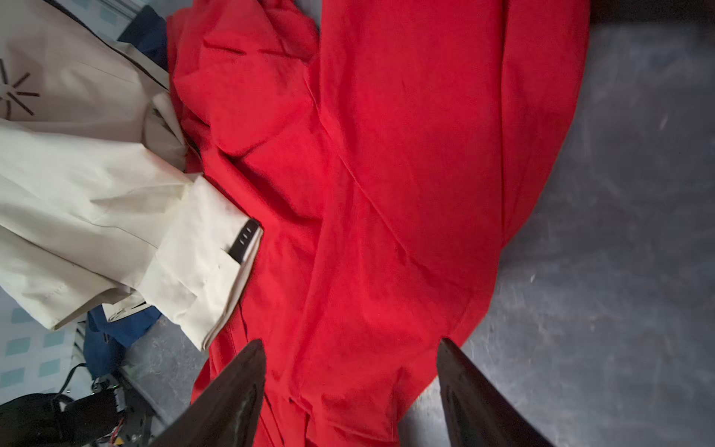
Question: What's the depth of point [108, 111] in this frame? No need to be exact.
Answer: I'd estimate 29 centimeters.

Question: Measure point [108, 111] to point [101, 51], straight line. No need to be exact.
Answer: Best guess: 6 centimeters.

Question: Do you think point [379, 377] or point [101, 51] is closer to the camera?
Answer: Point [379, 377] is nearer the lens.

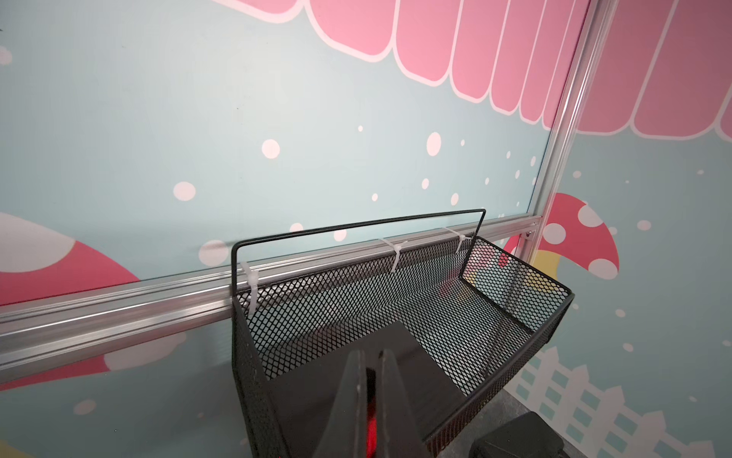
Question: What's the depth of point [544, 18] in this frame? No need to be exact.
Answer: I'd estimate 45 centimeters.

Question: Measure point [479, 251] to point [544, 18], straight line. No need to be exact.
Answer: Best guess: 40 centimeters.

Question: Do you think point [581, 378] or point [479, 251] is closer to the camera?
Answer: Point [479, 251] is nearer the lens.

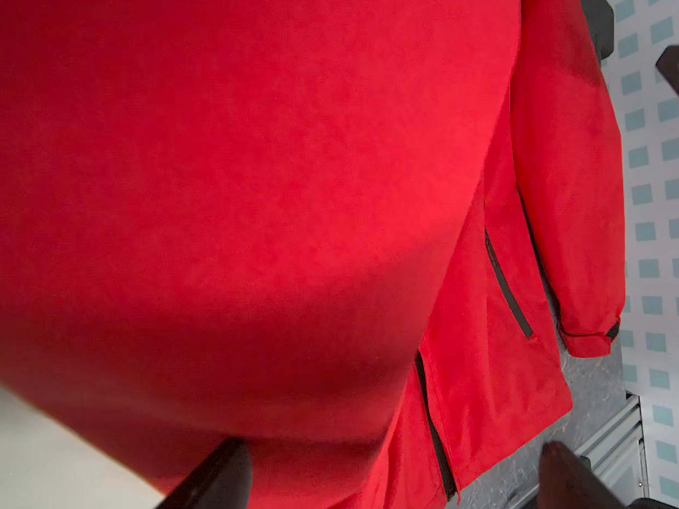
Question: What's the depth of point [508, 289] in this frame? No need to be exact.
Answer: I'd estimate 41 centimeters.

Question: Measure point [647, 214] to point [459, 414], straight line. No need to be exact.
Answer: Best guess: 51 centimeters.

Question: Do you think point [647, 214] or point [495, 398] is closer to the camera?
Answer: Point [495, 398] is nearer the lens.

